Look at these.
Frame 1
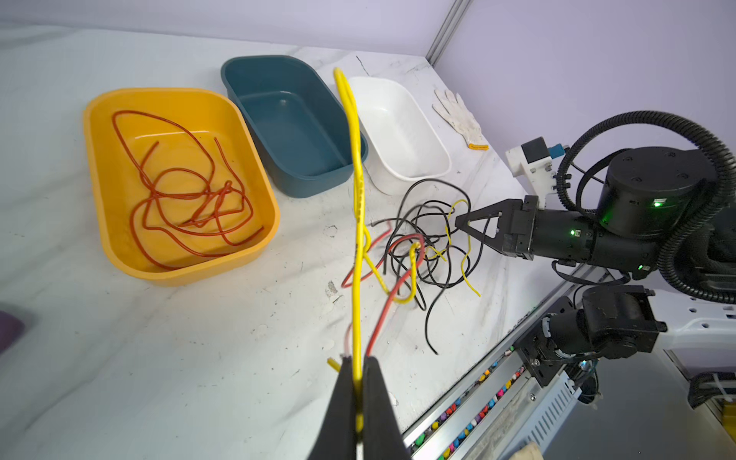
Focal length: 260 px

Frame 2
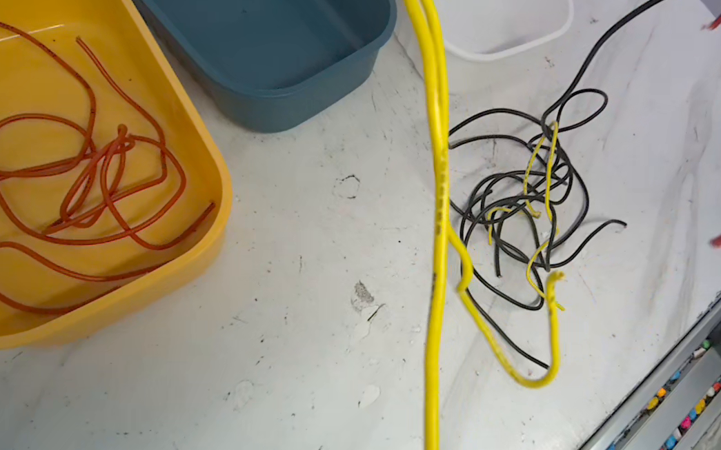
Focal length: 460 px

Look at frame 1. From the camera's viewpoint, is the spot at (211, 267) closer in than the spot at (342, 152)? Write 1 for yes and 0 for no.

1

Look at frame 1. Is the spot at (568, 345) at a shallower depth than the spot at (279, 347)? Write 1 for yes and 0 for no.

0

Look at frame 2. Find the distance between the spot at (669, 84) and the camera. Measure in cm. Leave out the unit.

49.3

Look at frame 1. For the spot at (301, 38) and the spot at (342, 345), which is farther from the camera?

spot at (301, 38)

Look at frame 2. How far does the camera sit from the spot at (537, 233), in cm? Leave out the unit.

39.6

